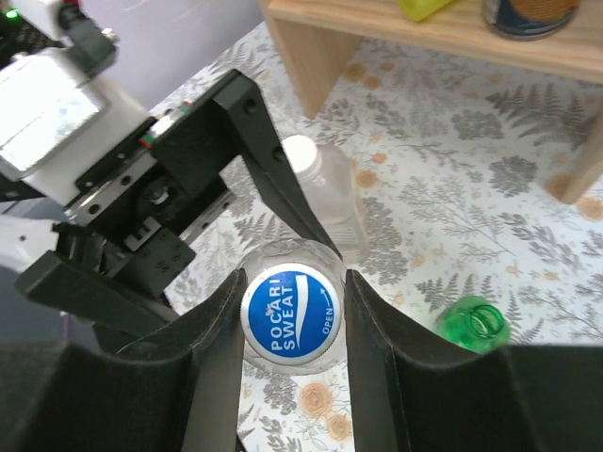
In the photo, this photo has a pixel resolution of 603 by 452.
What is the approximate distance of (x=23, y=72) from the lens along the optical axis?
11.6cm

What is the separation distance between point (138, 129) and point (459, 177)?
44.8 cm

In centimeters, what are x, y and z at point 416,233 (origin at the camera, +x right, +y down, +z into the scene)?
(15.5, 0.4, 49.8)

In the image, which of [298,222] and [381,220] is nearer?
[298,222]

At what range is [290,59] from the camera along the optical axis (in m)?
0.491

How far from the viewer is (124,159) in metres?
0.174

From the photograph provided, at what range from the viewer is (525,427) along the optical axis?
31mm

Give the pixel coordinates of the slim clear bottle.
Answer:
(316, 179)

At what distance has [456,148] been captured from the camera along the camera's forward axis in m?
0.525

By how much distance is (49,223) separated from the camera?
0.469m

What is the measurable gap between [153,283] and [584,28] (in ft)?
1.274

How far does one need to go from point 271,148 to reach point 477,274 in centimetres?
36.4

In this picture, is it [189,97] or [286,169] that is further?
[189,97]

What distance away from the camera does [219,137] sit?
0.196 meters

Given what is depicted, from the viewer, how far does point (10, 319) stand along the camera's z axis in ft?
2.095

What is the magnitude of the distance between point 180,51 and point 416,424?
799 mm

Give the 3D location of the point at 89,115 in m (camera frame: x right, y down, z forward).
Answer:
(-0.075, -0.040, 0.129)
